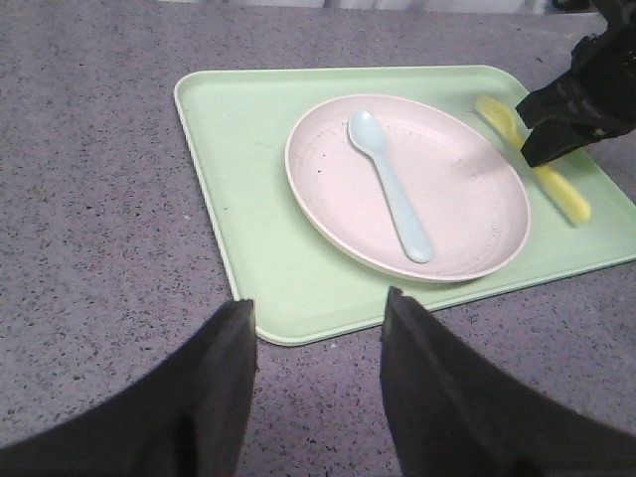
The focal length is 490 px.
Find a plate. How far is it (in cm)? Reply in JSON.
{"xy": [467, 194], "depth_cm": 41.5}
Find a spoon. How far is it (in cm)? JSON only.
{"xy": [368, 136], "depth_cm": 42.4}
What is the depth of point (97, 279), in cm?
30.0
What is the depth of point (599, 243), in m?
0.420
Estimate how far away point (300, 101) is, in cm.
45.6
